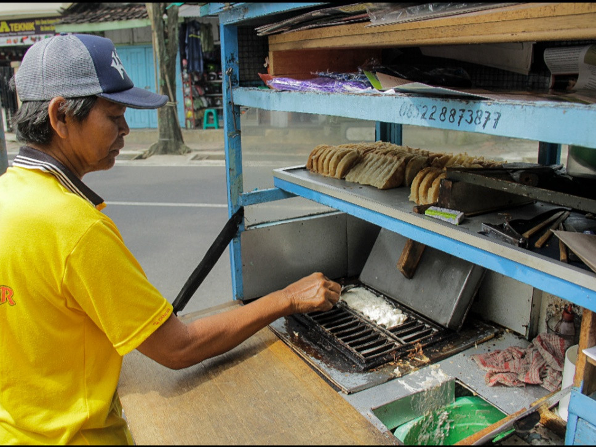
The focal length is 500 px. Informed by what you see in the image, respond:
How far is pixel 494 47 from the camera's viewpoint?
210 centimetres

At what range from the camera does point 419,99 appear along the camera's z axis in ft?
4.90

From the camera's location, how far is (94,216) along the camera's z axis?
4.48 feet

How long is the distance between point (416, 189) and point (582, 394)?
0.98m

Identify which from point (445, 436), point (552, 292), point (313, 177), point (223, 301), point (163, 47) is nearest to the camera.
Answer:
point (552, 292)

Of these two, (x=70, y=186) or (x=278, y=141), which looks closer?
(x=70, y=186)

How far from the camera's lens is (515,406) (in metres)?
1.99

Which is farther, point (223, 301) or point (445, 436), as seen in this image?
point (223, 301)

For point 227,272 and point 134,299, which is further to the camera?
point 227,272

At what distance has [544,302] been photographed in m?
2.33

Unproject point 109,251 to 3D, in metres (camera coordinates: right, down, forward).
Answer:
(-0.51, 0.08, 1.35)

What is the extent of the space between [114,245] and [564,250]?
1.26 metres

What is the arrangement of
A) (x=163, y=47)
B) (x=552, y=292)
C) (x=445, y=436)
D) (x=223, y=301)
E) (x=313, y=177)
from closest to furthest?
1. (x=552, y=292)
2. (x=445, y=436)
3. (x=313, y=177)
4. (x=223, y=301)
5. (x=163, y=47)

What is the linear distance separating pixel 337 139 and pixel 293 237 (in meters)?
0.78

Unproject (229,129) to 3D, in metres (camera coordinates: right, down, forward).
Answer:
(-0.35, -0.48, 2.56)

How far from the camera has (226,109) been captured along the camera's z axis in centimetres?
253

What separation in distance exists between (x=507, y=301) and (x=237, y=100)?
1.65 meters

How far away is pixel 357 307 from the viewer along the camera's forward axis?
2681 millimetres

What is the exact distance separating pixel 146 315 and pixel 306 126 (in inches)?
78.9

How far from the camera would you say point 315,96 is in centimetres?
194

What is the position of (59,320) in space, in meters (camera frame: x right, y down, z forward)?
(-0.68, 0.28, 1.42)

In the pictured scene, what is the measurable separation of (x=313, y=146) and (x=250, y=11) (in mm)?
1158

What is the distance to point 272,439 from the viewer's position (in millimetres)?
1390
